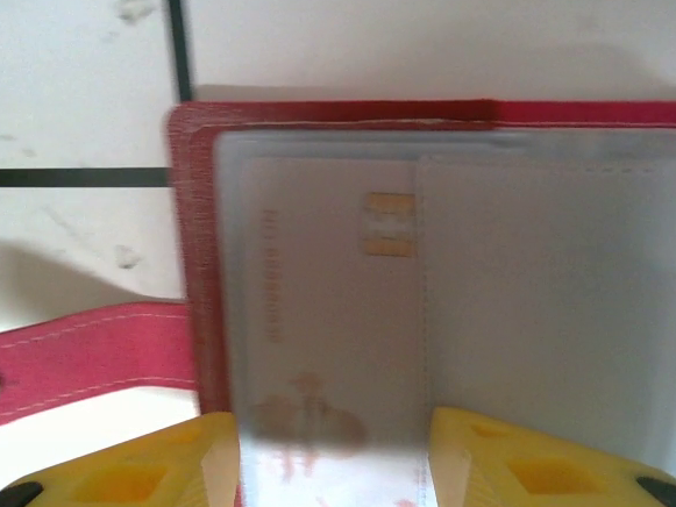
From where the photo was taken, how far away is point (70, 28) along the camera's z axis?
85 millimetres

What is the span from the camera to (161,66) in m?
0.084

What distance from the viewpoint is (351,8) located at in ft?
0.252

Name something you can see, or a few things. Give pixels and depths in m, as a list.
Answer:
- greyish credit card (325, 297): 0.085 m
- red card holder (191, 227): 0.087 m

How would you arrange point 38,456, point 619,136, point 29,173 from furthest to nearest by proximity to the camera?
point 38,456
point 29,173
point 619,136

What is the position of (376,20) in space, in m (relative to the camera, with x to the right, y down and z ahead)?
(0.006, -0.038, 0.077)

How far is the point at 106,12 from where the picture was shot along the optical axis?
0.083 m

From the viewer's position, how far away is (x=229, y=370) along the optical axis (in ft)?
0.310

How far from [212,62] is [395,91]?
0.109 feet

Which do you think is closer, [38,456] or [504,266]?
[504,266]

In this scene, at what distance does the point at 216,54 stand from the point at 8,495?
2.99 inches

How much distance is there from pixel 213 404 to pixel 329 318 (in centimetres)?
3.5

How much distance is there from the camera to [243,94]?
84mm

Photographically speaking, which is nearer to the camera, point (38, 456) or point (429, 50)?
point (429, 50)

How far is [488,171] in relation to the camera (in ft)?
0.247

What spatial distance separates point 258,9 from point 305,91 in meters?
0.015

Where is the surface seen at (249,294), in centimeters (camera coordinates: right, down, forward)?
(-1.7, 0.8, 8.8)

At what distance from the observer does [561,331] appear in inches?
3.18
